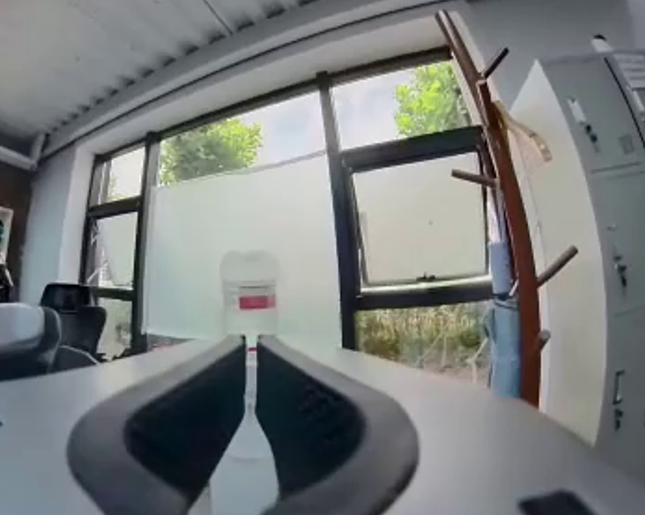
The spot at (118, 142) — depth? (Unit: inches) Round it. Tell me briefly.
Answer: From the viewpoint of this photo, the spot at (118, 142) is 88 inches away.
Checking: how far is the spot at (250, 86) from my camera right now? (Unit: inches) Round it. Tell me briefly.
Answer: In this image, the depth of the spot at (250, 86) is roughly 71 inches.
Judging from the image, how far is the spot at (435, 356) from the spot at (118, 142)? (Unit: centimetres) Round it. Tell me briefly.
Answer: distance from the spot at (435, 356) to the spot at (118, 142) is roughly 333 centimetres
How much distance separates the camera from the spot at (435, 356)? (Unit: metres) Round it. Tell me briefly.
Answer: Relative to the camera, the spot at (435, 356) sits at a depth of 1.72 metres.
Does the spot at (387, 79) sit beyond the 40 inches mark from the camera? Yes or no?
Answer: Yes
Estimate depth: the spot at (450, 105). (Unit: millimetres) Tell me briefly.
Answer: Seen from the camera, the spot at (450, 105) lies at a depth of 1677 millimetres.
